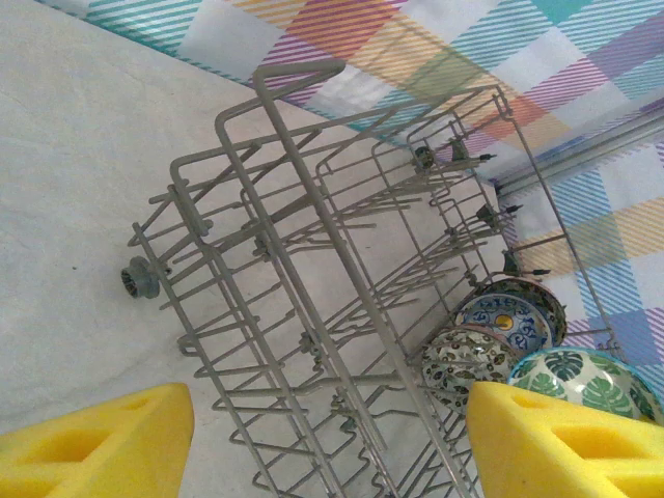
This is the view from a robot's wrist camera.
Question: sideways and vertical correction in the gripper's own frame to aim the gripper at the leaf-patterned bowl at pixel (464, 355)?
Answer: right 16.9 cm; down 26.1 cm

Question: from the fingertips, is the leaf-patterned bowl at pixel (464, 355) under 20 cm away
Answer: no

